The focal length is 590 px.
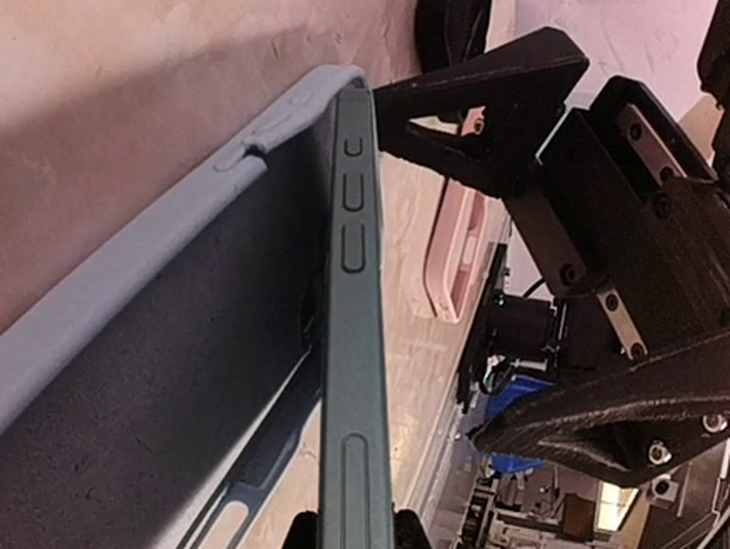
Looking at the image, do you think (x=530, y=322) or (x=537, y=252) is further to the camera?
(x=530, y=322)

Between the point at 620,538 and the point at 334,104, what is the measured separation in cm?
421.5

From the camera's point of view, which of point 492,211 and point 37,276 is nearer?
point 37,276

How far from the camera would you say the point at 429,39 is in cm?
22.0

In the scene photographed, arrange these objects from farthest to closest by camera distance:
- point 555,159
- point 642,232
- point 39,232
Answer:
1. point 555,159
2. point 642,232
3. point 39,232

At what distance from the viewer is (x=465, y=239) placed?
1.232ft

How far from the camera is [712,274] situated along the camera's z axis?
0.146m

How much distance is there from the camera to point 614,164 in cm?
17.9

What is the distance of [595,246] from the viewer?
0.189 meters

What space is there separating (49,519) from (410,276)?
0.736 feet

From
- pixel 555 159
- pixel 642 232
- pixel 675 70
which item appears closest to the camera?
pixel 642 232

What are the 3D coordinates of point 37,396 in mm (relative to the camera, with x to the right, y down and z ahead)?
(-39, 15, 62)

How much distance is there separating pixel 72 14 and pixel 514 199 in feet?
0.586

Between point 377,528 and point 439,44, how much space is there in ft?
0.668

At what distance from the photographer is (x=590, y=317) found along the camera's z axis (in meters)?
0.531

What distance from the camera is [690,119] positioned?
17.1cm

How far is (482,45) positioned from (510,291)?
504mm

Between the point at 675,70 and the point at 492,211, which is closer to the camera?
the point at 492,211

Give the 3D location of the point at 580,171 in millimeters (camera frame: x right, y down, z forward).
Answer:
(75, -35, 193)

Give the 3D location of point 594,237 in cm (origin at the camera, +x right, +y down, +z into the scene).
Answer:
(7.8, -1.2, 19.0)

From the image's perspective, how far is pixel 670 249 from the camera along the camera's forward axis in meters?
0.159

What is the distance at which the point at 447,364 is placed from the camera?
1.426 ft

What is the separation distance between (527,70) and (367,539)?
0.506ft
